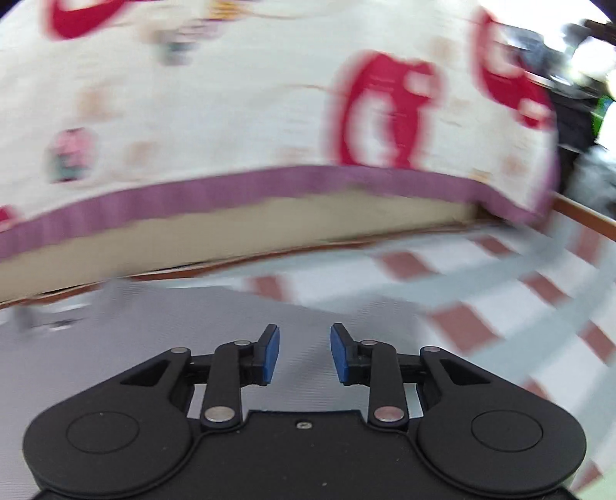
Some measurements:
| depth at the surface at (x=549, y=239) | 44.9 centimeters |
| viewer distance to the surface at (x=394, y=366) | 8.0 centimeters |
| viewer distance to the surface at (x=174, y=63) | 24.0 centimeters |
| the surface at (x=171, y=368) depth estimate | 7.8 centimeters |
| depth to the surface at (x=104, y=341) | 24.2 centimeters |
| depth at the surface at (x=330, y=477) | 4.1 centimeters |
